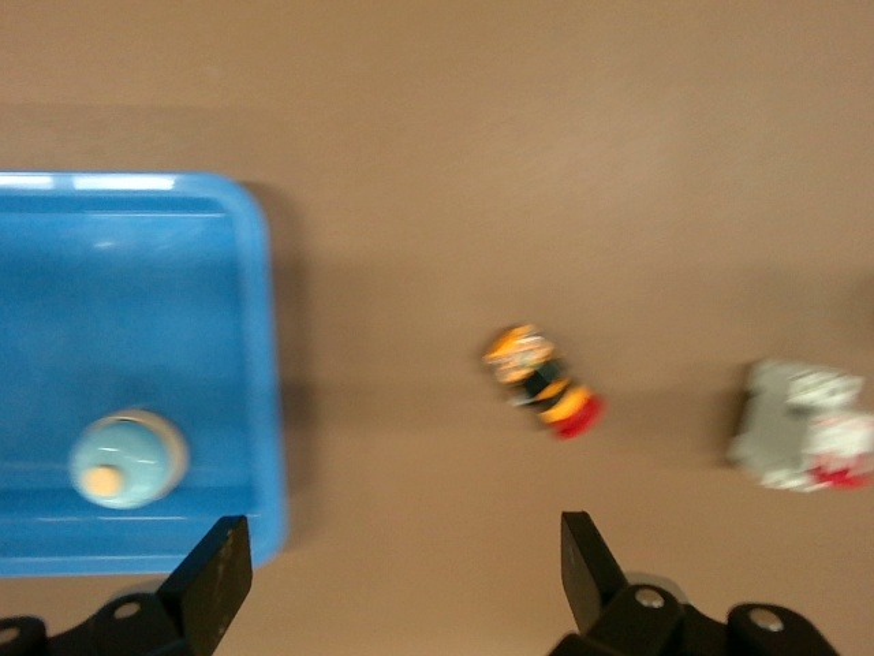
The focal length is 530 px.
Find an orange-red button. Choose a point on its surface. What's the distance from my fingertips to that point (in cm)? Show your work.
Where the fingertips would meet: pixel (405, 522), depth ≈ 16.4 cm
Orange-red button: pixel (542, 381), depth ≈ 33.8 cm
Ahead = object depth − fingertip depth = 33.8 − 16.4 = 17.4 cm
Right of the fingertips ≈ 7.6 cm
Down from the fingertips ≈ -2.7 cm
Straight-line distance = √(ahead² + right² + down²) = √(17.4² + 7.6² + (-2.7)²) = 19.2 cm
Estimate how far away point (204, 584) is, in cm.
11.9
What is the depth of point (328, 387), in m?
0.36
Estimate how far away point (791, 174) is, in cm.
34.4
